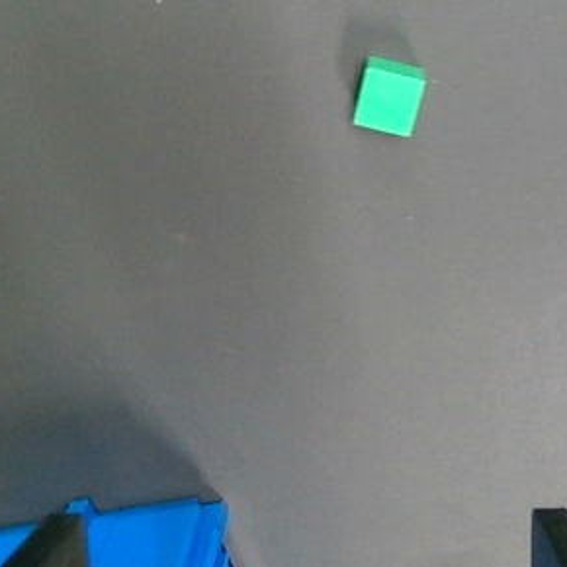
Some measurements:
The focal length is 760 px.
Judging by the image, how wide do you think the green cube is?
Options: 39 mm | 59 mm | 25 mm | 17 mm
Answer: 39 mm
